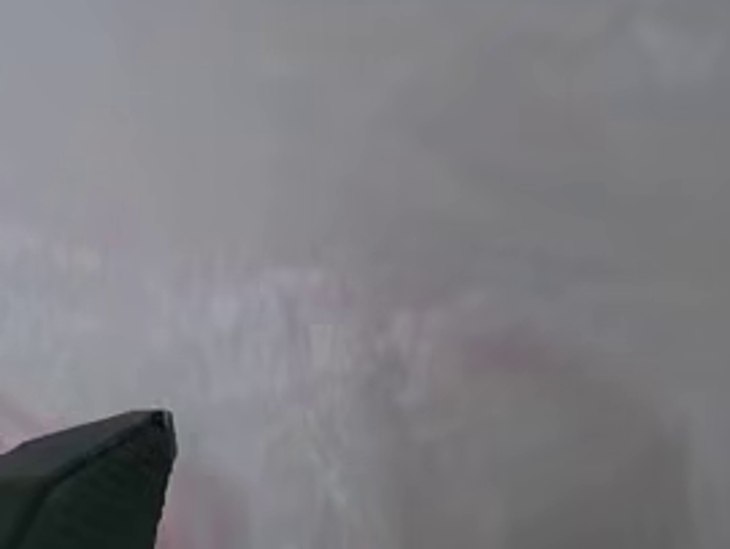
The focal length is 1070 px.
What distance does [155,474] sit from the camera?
0.090 meters

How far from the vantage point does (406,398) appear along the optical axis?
119mm

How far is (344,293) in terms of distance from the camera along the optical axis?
0.132 m

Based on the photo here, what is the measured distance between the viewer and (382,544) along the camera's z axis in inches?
4.45

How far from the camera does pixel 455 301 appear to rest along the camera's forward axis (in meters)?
0.125

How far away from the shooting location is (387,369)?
0.400ft
